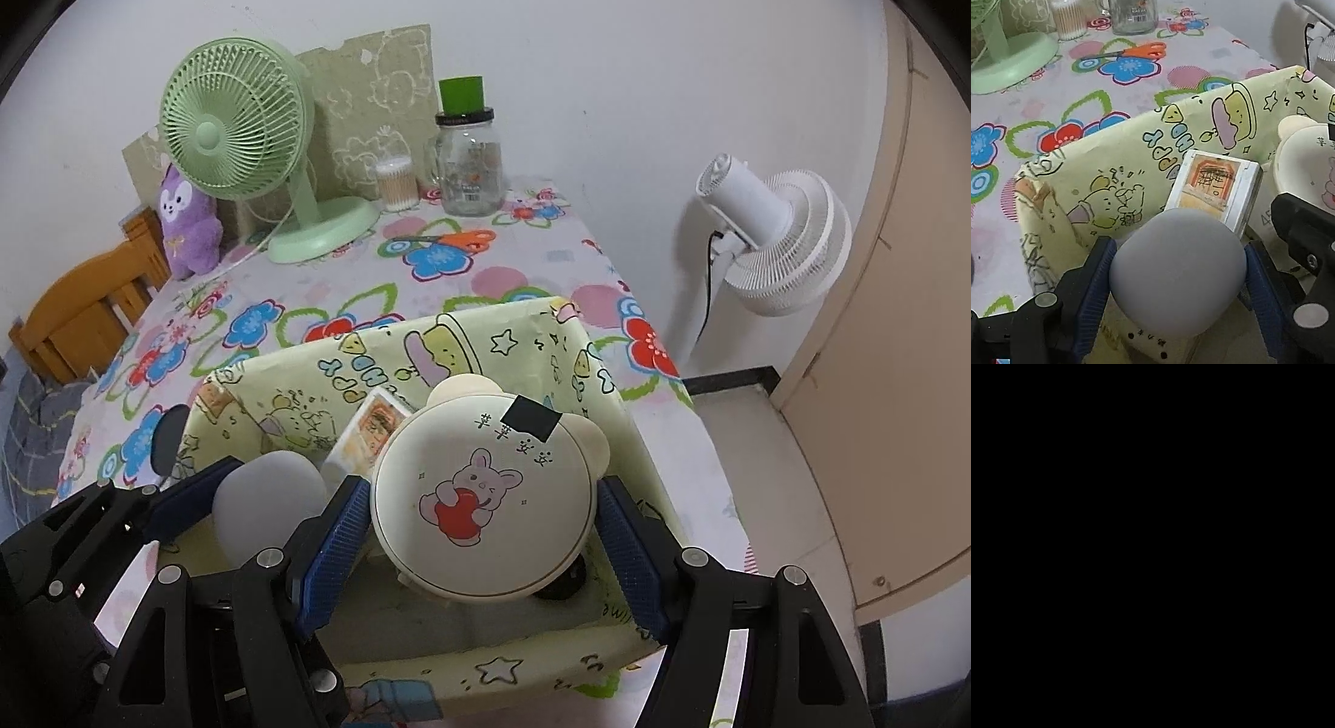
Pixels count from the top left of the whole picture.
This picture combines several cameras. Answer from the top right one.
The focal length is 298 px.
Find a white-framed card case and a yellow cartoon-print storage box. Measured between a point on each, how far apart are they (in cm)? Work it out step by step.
White-framed card case: at (1213, 190), depth ≈ 15.6 cm
Yellow cartoon-print storage box: at (1125, 162), depth ≈ 15.8 cm
Gap in the image plane ≈ 4.9 cm
Depth gap = 15.8 - 15.6 = 0.2 cm
Total distance = sqrt(gap in the image plane^2 + depth gap^2) = sqrt(4.9^2 + 0.2^2) = 4.9 cm
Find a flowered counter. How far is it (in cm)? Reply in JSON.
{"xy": [980, 139], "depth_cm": 30.1}
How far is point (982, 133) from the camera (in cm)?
30.8
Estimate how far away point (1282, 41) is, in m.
0.759
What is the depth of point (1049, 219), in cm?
13.7
